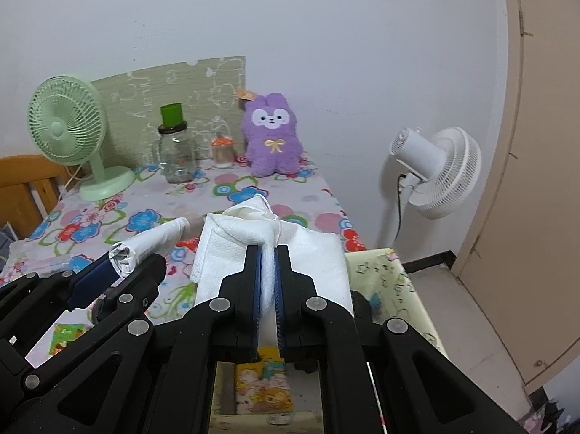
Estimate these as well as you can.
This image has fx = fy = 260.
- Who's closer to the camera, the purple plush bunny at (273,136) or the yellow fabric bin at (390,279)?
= yellow fabric bin
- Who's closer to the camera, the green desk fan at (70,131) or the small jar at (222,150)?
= green desk fan
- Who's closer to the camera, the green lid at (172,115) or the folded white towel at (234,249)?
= folded white towel
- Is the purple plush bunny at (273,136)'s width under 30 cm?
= yes
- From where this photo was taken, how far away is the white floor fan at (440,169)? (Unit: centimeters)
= 60.3
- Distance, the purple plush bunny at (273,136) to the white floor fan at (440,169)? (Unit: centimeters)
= 47.5
